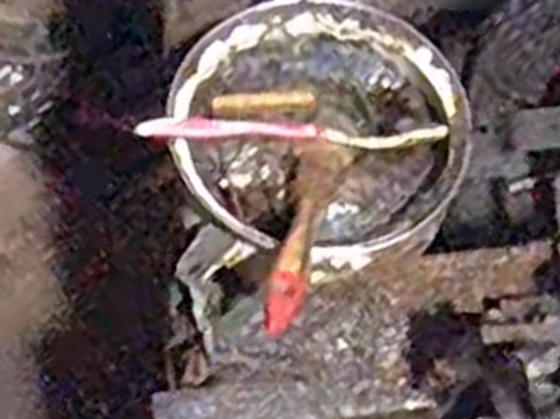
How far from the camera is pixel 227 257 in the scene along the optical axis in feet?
2.150

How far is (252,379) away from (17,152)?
931 millimetres

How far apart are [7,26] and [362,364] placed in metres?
1.039

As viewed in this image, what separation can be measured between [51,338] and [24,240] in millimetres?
139

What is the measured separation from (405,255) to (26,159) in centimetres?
91.2

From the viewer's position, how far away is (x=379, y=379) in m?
0.674

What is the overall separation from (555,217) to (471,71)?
0.357 ft

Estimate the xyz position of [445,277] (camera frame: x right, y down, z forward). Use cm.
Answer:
(10.5, 4.3, 70.6)

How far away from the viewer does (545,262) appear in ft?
2.329

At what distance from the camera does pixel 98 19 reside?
154.2 cm

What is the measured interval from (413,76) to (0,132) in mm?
949

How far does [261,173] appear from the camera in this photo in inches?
26.54

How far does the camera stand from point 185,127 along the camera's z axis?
0.651m

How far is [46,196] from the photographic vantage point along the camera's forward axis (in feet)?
4.891

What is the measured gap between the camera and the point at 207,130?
66.2cm

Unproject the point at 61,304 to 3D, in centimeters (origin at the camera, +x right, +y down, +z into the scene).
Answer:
(-28.1, 12.4, 144.6)

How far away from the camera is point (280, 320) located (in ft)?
1.900

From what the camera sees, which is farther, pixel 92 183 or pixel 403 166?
pixel 92 183

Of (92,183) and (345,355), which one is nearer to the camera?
(345,355)

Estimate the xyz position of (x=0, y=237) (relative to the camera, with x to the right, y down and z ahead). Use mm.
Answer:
(-368, 37, 1480)
